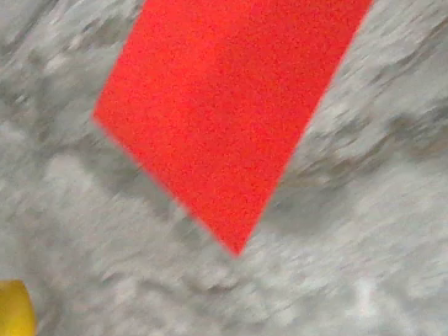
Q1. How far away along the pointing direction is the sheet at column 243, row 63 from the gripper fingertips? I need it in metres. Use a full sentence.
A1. The remaining forward travel before the fingers are even with the sheet at column 243, row 63 is 0.212 metres.

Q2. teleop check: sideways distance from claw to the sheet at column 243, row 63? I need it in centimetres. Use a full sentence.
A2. Centering the tool tip on the sheet at column 243, row 63 calls for a sideways translation of 1.2 centimetres left.

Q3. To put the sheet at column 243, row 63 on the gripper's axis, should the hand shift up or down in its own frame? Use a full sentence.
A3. To aim directly at the sheet at column 243, row 63, the end effector must shift, in its own frame, down.

